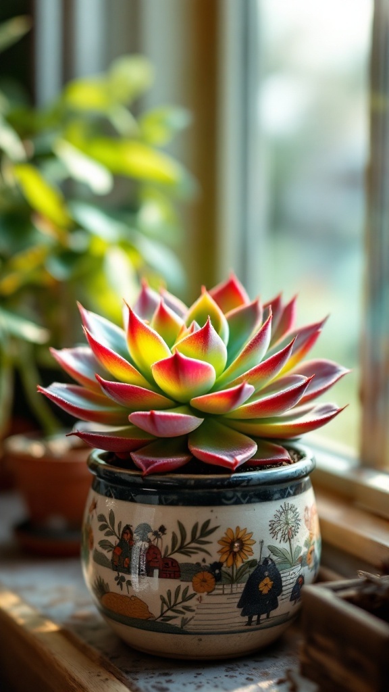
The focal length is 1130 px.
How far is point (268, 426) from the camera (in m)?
0.521
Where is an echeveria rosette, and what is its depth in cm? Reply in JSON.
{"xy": [196, 380], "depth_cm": 50.2}
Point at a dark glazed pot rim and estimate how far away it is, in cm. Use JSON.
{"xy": [202, 480], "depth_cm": 49.8}
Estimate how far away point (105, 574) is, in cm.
52.3
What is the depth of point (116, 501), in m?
0.518
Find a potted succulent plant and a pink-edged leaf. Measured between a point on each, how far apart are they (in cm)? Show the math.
Potted succulent plant: at (199, 466), depth ≈ 52.0 cm
Pink-edged leaf: at (286, 423), depth ≈ 51.9 cm
Offset across the image ≈ 4.5 cm
Depth offset = 52.0 − 51.9 = 0.1 cm
Straight-line distance = √(offset across the image² + depth offset²) = √(4.5² + 0.1²) = 4.5 cm
